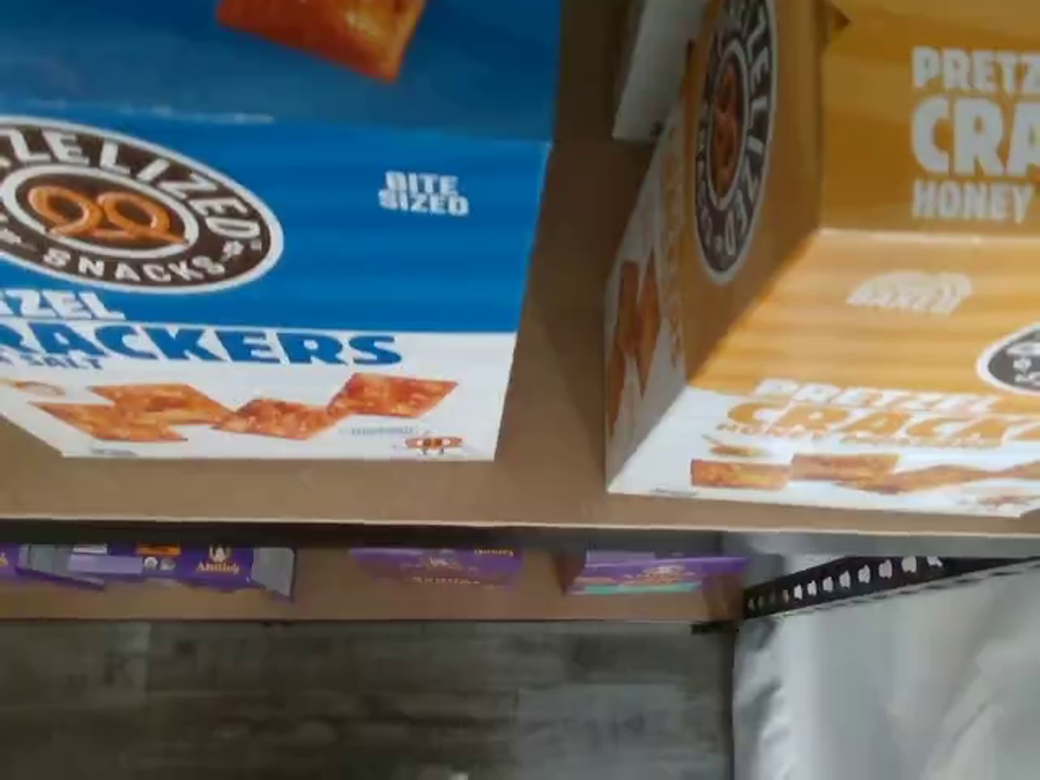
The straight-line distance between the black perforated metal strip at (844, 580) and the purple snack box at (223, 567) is 46.6 cm.
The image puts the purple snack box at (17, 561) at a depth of 76.7 cm.
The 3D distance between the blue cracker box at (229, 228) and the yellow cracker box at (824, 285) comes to 9.6 cm.
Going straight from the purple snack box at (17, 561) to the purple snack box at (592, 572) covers 45.4 cm.
